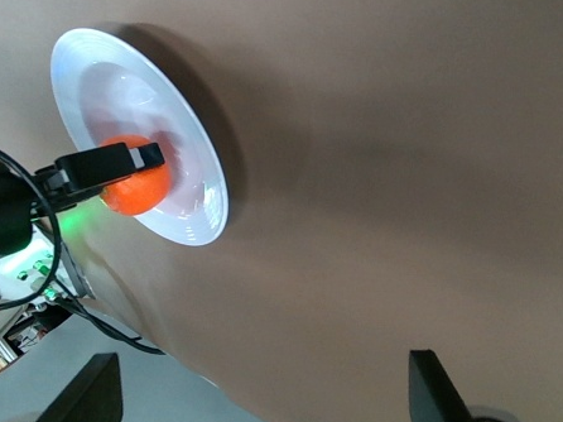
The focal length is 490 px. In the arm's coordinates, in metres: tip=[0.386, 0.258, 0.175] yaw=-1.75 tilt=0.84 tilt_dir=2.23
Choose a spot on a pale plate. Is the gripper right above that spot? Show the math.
Pale plate: at (111, 92)
Where the gripper would land: (464, 121)
Error right in the image ≈ -0.313 m
Error up in the image ≈ -0.078 m (as if seen from straight overhead; perspective puts the point's pixel above the landing spot)
Image right, in the arm's axes = (cos(yaw), sin(yaw)) = (cos(-1.75), sin(-1.75)) = (-0.178, -0.984)
Image up, in the arm's axes = (-sin(yaw), cos(yaw)) = (0.984, -0.178)
Move = error right * image right + error up * image up = -0.313 * (-0.178, -0.984) + (-0.078) * (0.984, -0.178) = (-0.021, 0.322) m
Target = tip + move = (0.386, 0.258) + (-0.021, 0.322) = (0.365, 0.580) m
Distance to move = sqrt((-0.021)^2 + 0.322^2) = 0.323 m
Lined up (within 0.02 m)? 0.323 >= 0.02, so no
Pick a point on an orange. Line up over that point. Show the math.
Orange: at (134, 196)
Where the gripper would land: (464, 121)
Error right in the image ≈ -0.251 m
Error up in the image ≈ -0.142 m
Image right, in the arm's axes = (cos(yaw), sin(yaw)) = (cos(-1.75), sin(-1.75)) = (-0.178, -0.984)
Image up, in the arm's axes = (-sin(yaw), cos(yaw)) = (0.984, -0.178)
Move = error right * image right + error up * image up = -0.251 * (-0.178, -0.984) + (-0.142) * (0.984, -0.178) = (-0.095, 0.272) m
Target = tip + move = (0.386, 0.258) + (-0.095, 0.272) = (0.291, 0.530) m
Distance to move = sqrt((-0.095)^2 + 0.272^2) = 0.288 m
Lined up before the move (within 0.02 m)? 0.288 >= 0.02, so no
